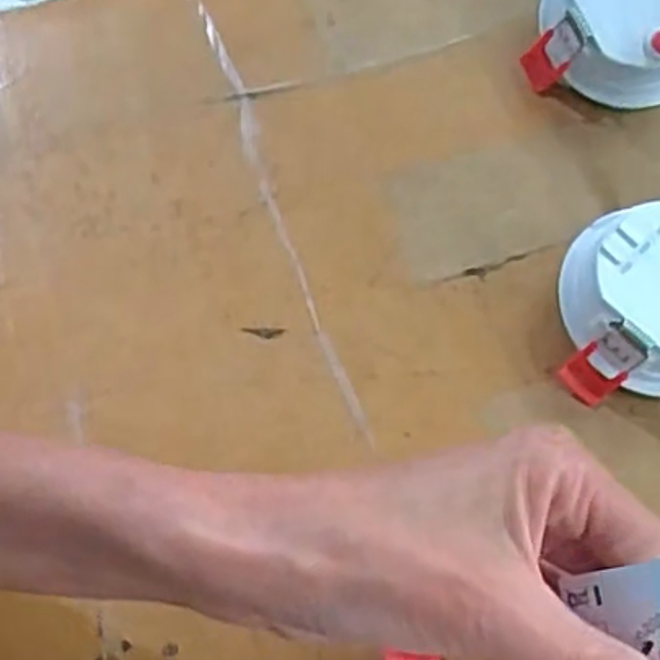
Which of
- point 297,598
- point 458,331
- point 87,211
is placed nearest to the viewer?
point 297,598

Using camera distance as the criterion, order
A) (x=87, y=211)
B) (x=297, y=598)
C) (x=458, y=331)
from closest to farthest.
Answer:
(x=297, y=598)
(x=458, y=331)
(x=87, y=211)

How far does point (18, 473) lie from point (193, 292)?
13.5 centimetres

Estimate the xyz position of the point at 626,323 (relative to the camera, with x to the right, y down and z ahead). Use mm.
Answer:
(100, -3, 310)

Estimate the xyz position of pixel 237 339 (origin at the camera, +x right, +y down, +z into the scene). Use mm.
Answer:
(-34, 4, 363)

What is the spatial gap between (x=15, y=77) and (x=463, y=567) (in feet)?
1.052

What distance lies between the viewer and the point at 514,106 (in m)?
0.401

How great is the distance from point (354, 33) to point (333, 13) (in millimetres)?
14

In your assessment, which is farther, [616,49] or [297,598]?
[616,49]

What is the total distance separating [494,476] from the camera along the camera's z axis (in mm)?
227

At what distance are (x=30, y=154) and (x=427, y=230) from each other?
16.6cm

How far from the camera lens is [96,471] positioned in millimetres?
245

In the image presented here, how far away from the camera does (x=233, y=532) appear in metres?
0.225

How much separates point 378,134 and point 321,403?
0.119 metres

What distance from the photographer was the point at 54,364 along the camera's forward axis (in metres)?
0.361

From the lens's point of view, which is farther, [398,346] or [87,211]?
[87,211]

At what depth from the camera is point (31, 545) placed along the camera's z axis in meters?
0.255

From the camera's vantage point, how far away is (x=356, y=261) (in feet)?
1.219

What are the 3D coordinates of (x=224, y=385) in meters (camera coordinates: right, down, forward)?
(-0.038, 0.021, 0.354)

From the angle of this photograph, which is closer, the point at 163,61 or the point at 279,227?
the point at 279,227

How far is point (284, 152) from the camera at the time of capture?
0.397 metres

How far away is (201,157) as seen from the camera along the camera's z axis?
399 millimetres

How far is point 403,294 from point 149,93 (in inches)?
5.69
